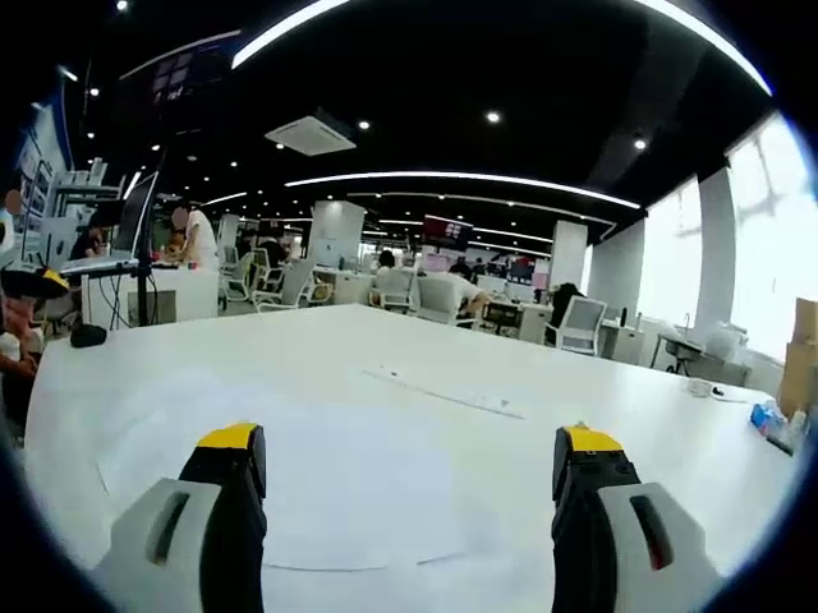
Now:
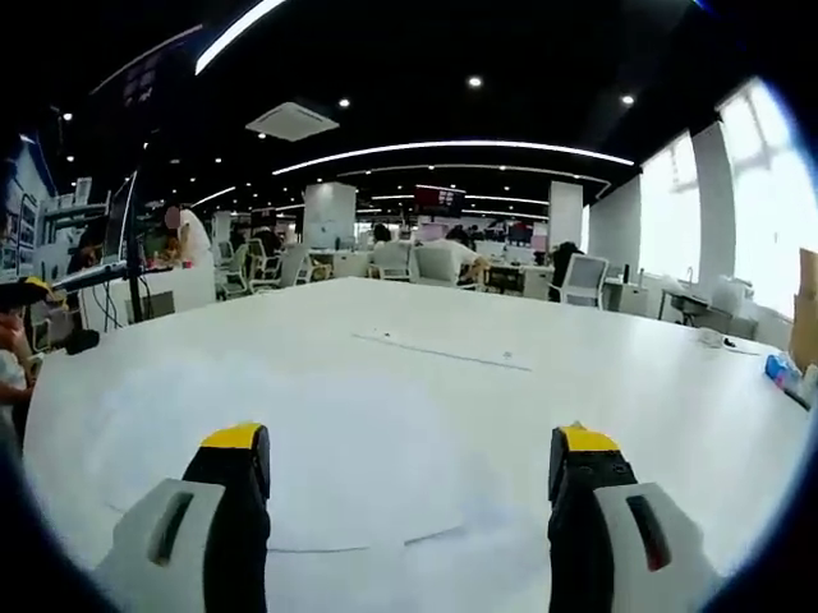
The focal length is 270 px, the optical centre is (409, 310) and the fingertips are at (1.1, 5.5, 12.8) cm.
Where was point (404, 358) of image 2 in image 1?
[405, 395]
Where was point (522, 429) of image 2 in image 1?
[517, 473]
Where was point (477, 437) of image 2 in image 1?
[476, 479]
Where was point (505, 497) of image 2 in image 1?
[502, 533]
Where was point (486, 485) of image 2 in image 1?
[483, 522]
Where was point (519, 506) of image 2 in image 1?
[516, 540]
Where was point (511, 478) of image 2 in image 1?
[508, 516]
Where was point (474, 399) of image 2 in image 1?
[473, 443]
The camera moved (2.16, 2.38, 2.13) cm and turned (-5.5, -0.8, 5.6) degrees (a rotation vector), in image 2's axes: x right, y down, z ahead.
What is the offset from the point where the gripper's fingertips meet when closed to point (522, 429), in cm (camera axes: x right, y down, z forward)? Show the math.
Match in image 1: (517, 473)
Lens distortion: too large to triangulate
Depth by eye ≈ 21.9 cm
Right of the camera ≈ 10.6 cm
Down from the camera ≈ 11.2 cm
From the fingertips = (right, down, depth) - fingertips = (10.6, 11.2, 21.9) - (1.1, 5.5, 12.8) = (9.5, 5.7, 9.1) cm
Between the fingers? no
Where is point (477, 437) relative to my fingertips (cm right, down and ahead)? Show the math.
Match in image 1: (476, 479)
Lens distortion: too large to triangulate
Depth by eye ≈ 21.0 cm
Right of the camera ≈ 5.9 cm
Down from the camera ≈ 11.0 cm
From the fingertips = (right, down, depth) - fingertips = (5.9, 11.0, 21.0) - (1.1, 5.5, 12.8) = (4.8, 5.5, 8.2) cm
Between the fingers? no
